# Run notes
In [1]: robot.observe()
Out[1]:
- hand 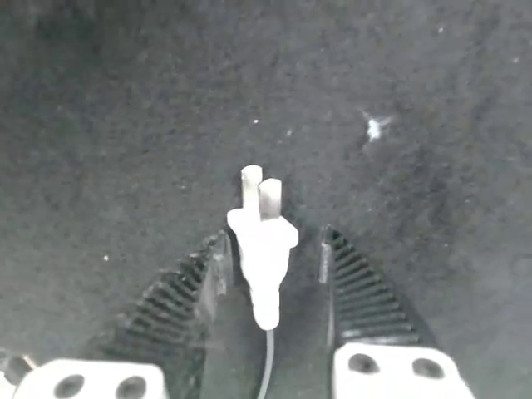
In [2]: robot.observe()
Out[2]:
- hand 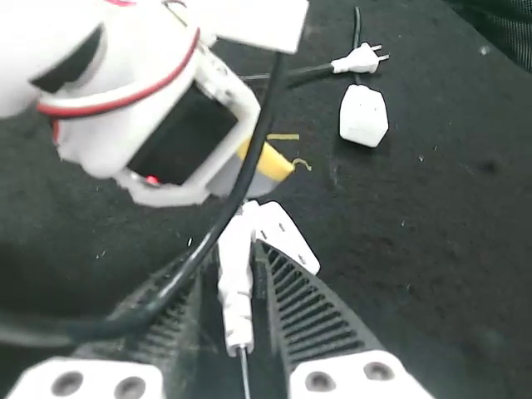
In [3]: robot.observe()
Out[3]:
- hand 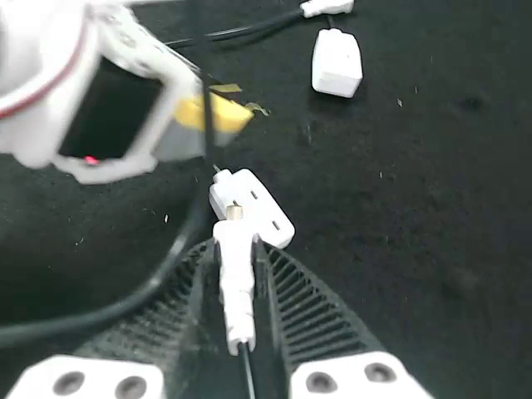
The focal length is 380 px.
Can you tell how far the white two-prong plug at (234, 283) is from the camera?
11.5 cm
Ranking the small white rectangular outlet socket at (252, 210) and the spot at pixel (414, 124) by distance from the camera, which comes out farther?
the spot at pixel (414, 124)
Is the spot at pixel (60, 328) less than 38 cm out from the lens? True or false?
true
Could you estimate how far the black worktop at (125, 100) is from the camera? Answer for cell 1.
10.3 cm
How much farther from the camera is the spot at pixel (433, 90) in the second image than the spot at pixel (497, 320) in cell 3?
11.2 cm
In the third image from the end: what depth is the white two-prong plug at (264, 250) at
11.2 cm
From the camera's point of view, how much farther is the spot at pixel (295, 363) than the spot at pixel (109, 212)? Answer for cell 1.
3.1 cm
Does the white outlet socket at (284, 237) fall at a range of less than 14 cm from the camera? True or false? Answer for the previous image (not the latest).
false
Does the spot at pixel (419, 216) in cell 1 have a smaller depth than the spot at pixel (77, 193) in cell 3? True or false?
true
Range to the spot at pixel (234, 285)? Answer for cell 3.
11.5 cm
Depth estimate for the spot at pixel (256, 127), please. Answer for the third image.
24.3 cm
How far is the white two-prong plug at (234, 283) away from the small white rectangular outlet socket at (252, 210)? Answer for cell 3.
8.9 cm
